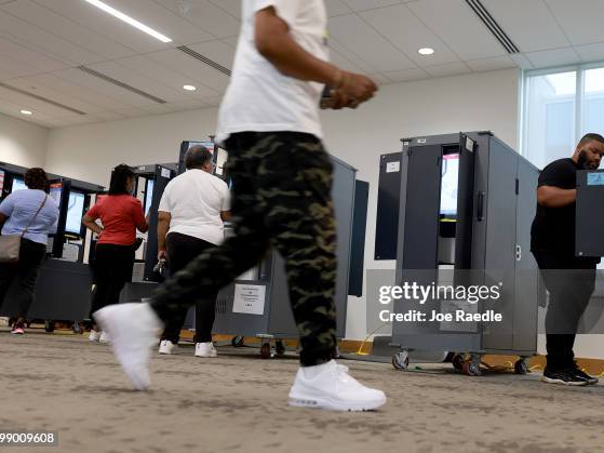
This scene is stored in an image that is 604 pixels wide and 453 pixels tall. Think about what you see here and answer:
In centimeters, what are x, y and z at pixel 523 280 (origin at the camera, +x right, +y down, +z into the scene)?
(159, 39, 475)

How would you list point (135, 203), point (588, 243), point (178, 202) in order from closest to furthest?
point (588, 243)
point (178, 202)
point (135, 203)

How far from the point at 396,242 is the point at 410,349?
1136 mm

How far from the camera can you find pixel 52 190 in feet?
21.9

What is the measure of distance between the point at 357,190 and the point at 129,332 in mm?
4240

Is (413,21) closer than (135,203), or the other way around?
(135,203)

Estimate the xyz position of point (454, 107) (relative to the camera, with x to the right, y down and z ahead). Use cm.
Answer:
(174, -136, 755)

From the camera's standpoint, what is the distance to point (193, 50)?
24.4 feet

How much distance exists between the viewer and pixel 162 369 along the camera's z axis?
266 cm

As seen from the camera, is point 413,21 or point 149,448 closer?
point 149,448

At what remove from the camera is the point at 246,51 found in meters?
1.67

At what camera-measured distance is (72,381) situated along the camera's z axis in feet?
6.47

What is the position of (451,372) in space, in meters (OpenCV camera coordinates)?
(0.94, 0.92, 4.16)

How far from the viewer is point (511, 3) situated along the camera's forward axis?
5850 mm

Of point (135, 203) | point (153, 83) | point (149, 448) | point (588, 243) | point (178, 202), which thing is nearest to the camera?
point (149, 448)

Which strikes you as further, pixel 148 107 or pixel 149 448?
pixel 148 107

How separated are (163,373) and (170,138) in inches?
301

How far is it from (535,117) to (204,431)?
664 cm

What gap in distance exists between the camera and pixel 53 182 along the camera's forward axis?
22.0 ft

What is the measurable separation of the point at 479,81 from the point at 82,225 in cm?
460

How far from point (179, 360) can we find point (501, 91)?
5.27m

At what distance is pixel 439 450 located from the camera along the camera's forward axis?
125 cm

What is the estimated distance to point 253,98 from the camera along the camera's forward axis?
162 centimetres
